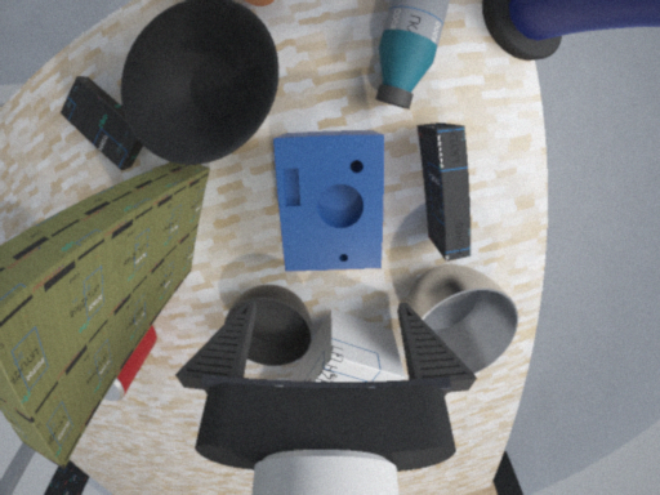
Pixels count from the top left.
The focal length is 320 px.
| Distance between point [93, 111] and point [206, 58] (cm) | 13.1 |
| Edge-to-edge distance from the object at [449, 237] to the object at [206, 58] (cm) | 12.0 |
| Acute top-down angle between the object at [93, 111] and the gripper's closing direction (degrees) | 41 |
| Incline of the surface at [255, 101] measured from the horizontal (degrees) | 54 |
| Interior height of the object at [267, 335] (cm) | 3.4 |
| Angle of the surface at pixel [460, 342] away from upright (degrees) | 14 |
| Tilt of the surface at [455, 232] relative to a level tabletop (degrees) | 0 |
